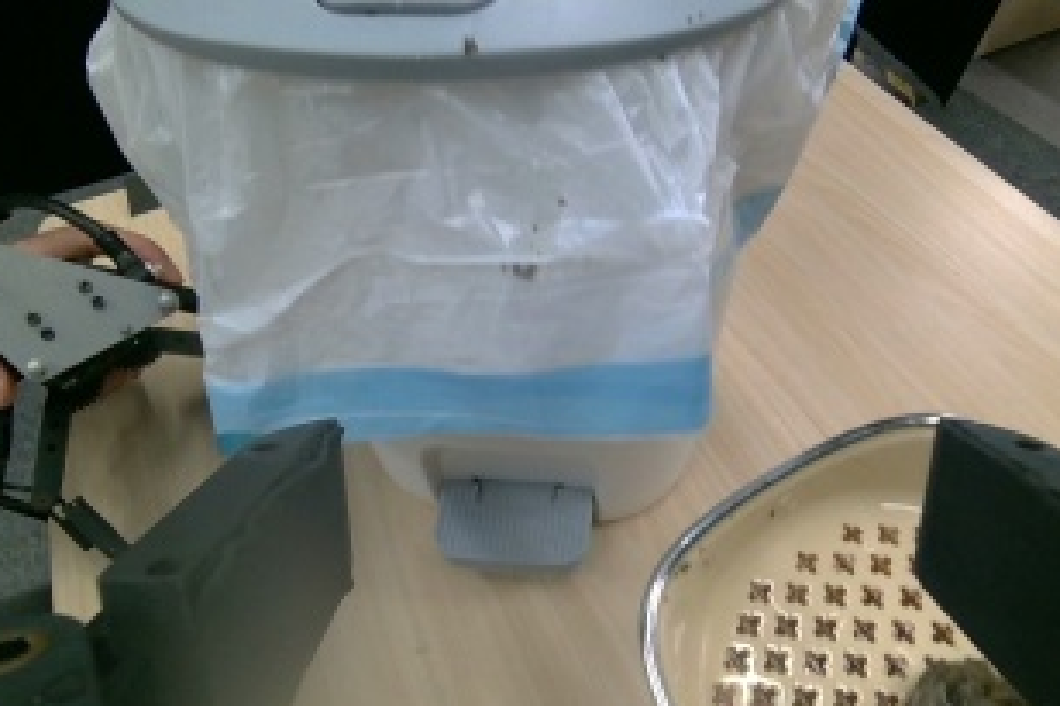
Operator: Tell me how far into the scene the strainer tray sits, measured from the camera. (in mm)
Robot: 212
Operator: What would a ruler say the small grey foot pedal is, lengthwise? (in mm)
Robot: 67
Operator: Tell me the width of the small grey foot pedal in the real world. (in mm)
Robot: 38
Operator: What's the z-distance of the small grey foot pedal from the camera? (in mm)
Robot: 328
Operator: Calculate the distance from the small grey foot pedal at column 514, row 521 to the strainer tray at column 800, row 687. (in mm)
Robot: 150
